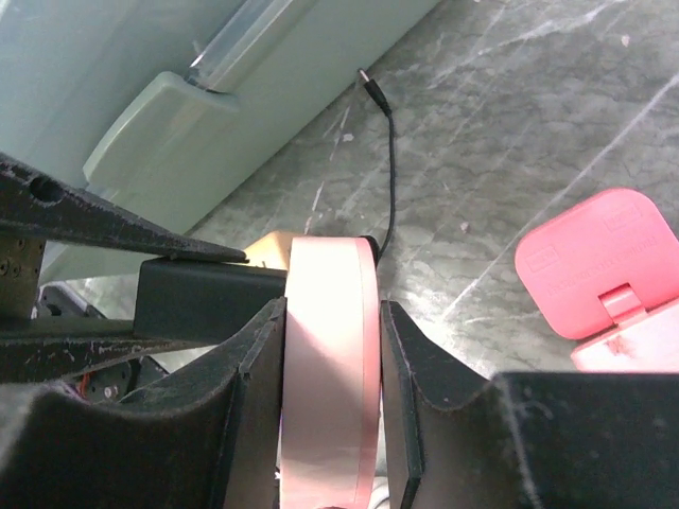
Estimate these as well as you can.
**Question:** Where along the depth axis is the pink adapter located at (604, 260), counting from the camera?
A: 202 mm
B: 304 mm
**Answer:** A: 202 mm

**Question:** Estimate the distance that separates the thin black lead located at (393, 160) and the pink adapter located at (604, 260).
A: 85 mm
B: 153 mm
C: 26 mm
D: 48 mm
**Answer:** B: 153 mm

**Question:** How far would I have to move to get from the point at (127, 452) to the point at (431, 428) in a straight line?
A: 9 mm
B: 39 mm
C: 19 mm
D: 78 mm
**Answer:** B: 39 mm

**Question:** Is the thin black lead located at (393, 160) nearer to the camera than the point at (640, 480), or the other way round?
A: the point at (640, 480)
B: the thin black lead located at (393, 160)
**Answer:** A: the point at (640, 480)

**Question:** Which of the point at (127, 452) and the point at (468, 138) is at the front, depth-wise?
A: the point at (468, 138)
B: the point at (127, 452)
**Answer:** B: the point at (127, 452)

**Question:** When you look at this picture and think about how far things are from the camera, which would you say is nearer, the point at (144, 347) or the point at (567, 70)?
A: the point at (567, 70)
B: the point at (144, 347)
**Answer:** B: the point at (144, 347)

